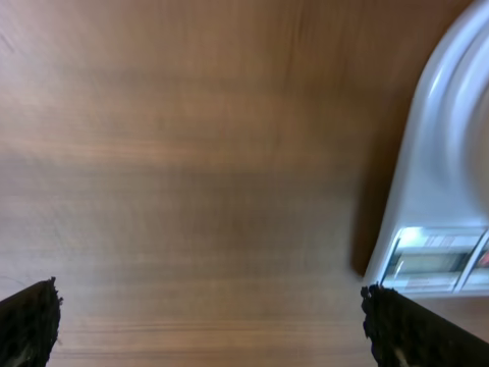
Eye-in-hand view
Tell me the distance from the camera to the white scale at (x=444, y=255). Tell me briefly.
Looks like 9.3 inches.
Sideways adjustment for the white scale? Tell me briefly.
Roughly 6.4 inches right.
